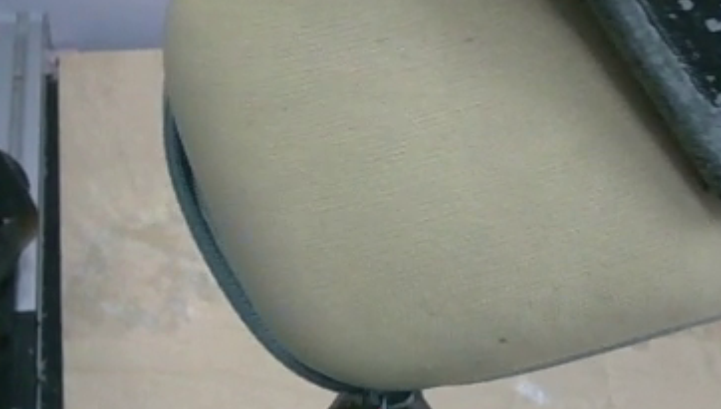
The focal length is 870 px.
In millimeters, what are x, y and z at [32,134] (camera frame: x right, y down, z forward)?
(-214, -46, 573)

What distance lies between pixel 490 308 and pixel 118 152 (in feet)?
1.66

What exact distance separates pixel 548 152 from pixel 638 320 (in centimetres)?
2.4

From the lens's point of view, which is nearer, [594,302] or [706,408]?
[594,302]

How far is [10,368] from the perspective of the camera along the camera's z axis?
45.3 centimetres

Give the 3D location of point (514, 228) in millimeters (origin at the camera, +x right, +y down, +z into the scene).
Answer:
(18, 3, 101)

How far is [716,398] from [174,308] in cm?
32.0

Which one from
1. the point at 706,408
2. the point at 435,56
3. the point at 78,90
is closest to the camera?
the point at 435,56

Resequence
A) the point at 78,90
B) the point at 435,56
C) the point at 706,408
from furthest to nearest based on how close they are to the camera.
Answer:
the point at 78,90, the point at 706,408, the point at 435,56

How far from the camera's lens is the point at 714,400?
1.646 feet

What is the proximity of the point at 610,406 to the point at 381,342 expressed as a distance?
41.9 cm

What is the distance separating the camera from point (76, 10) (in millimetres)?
646

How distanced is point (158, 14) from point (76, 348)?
0.960 ft

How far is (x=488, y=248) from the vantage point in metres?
0.10

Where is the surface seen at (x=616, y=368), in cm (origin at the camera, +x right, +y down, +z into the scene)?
(15.2, 9.6, 50.9)

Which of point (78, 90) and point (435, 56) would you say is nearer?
point (435, 56)

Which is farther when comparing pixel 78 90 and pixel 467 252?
pixel 78 90

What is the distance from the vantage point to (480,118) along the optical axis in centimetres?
9.9

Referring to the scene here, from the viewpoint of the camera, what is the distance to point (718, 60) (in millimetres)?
88

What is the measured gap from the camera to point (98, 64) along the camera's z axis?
63.3 centimetres

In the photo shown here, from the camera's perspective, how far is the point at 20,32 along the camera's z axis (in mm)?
634

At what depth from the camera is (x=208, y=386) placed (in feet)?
1.54

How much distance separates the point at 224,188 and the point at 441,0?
0.04m
